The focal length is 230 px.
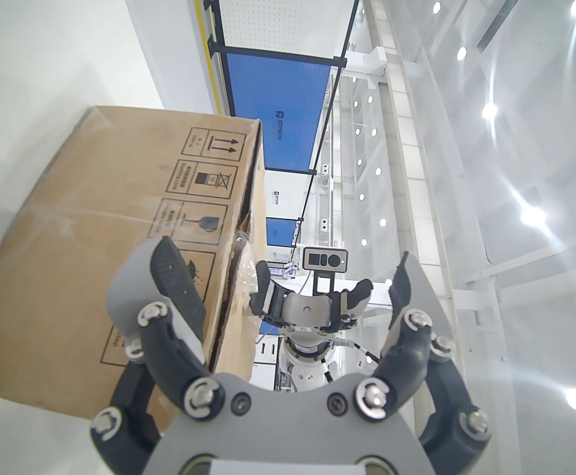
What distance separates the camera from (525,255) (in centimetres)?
350.6

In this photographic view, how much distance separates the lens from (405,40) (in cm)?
612.4

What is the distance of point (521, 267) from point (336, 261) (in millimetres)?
5111

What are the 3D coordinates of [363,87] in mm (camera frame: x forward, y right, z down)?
(7400, 2467, -4901)

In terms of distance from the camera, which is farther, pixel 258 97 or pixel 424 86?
pixel 424 86

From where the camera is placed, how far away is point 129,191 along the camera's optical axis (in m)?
0.15

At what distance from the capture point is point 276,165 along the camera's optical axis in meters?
3.08

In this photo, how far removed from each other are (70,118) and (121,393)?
240 mm

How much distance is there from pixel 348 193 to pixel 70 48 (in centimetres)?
766.3

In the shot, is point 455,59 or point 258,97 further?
point 455,59

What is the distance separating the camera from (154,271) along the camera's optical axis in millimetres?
85

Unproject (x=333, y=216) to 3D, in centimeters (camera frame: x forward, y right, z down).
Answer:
(722.5, 145.9, -65.6)

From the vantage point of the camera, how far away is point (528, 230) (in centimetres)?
348.0

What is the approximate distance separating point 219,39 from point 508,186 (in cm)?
492.2

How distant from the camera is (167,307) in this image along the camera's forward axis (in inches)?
3.10

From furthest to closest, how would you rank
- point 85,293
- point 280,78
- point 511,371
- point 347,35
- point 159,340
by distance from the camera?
point 511,371 → point 280,78 → point 347,35 → point 85,293 → point 159,340

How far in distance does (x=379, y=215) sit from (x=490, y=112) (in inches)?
123.56

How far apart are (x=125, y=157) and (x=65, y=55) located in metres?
0.11

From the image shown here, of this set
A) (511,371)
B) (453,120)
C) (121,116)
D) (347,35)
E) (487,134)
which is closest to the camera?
(121,116)

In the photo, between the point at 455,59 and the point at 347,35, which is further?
the point at 455,59

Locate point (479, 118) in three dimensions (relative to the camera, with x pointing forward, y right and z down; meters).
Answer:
(4.330, 3.807, -2.375)

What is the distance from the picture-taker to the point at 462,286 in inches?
183.38

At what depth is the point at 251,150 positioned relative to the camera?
18.4 centimetres
